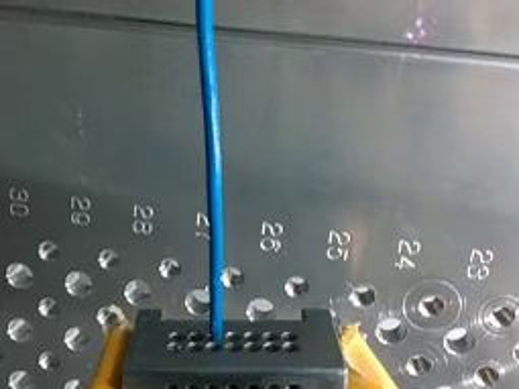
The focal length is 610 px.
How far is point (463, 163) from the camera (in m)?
0.17
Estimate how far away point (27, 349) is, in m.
0.21
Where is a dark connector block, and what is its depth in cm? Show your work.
Pixel: (271, 371)
Edges: (127, 361), (342, 361)
Size in the image = 342 − 127 = 215 px
Actual size ≈ 3.9 cm
Depth = focal length × actual size ÷ size in the image = 610 × 3.9 ÷ 215 = 11.1 cm
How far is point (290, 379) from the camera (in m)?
0.11
